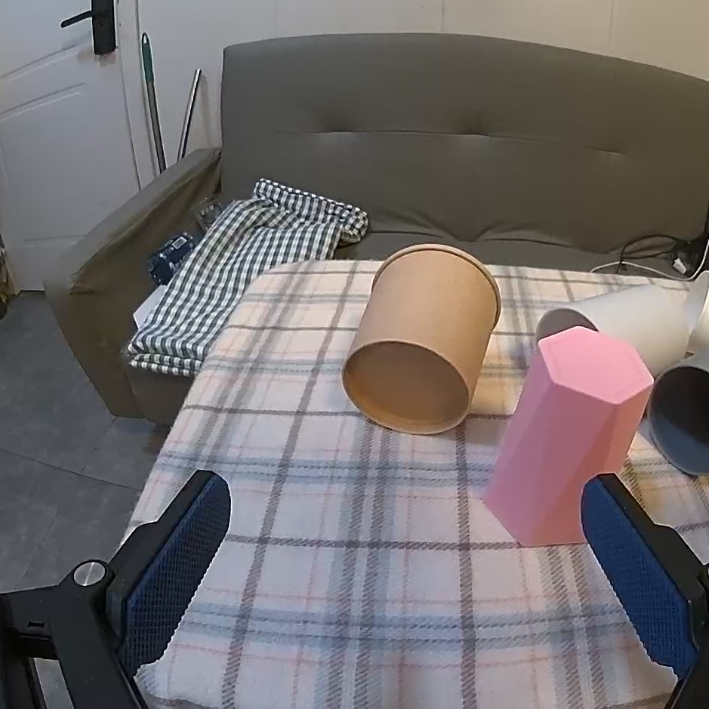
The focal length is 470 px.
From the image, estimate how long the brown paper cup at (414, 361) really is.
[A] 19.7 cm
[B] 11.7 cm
B
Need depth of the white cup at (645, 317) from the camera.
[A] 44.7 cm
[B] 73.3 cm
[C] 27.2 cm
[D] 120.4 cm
C
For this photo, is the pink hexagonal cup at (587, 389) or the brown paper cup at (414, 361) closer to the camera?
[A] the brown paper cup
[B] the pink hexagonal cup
B
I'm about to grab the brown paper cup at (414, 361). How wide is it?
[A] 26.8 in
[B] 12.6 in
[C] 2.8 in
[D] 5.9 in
C
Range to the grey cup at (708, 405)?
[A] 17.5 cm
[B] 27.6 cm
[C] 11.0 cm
B
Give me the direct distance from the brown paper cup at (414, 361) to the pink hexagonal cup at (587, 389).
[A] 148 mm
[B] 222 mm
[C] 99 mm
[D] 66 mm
C
